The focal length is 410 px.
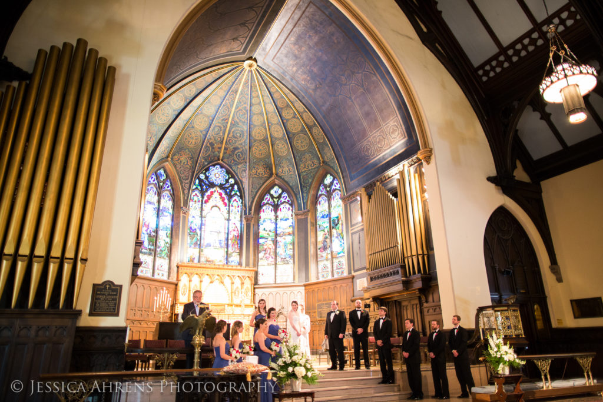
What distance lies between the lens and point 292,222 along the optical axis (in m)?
16.3

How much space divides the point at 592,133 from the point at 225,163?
39.7 feet

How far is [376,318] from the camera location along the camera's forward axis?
11617 mm

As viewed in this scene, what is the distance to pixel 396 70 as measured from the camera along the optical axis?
10648 mm

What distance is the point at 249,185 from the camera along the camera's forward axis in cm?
1659

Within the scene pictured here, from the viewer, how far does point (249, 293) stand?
14.9 m

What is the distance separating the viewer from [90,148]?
5.98 m

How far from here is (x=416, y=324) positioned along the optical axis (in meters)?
10.4

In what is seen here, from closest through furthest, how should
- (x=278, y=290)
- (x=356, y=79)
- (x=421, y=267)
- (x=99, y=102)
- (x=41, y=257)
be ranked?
(x=41, y=257) < (x=99, y=102) < (x=421, y=267) < (x=356, y=79) < (x=278, y=290)

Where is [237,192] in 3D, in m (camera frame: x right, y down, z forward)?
(-2.58, -0.33, 16.70)

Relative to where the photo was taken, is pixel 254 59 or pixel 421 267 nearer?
pixel 421 267

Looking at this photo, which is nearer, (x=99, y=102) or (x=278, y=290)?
(x=99, y=102)

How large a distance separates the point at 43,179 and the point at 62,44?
2.34 meters

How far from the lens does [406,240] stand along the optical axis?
34.8ft

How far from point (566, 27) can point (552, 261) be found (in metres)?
5.81

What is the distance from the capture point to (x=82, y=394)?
467cm

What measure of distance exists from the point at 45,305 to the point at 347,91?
31.8 feet

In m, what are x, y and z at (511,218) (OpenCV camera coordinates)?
(5.66, 0.48, 11.15)

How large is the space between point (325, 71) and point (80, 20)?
7.30 metres

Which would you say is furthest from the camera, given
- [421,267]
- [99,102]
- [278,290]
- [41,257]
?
[278,290]

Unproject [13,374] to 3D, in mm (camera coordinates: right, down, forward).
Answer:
(-3385, 2033, 4852)

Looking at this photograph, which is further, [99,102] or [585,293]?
[585,293]

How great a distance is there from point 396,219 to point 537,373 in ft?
16.4
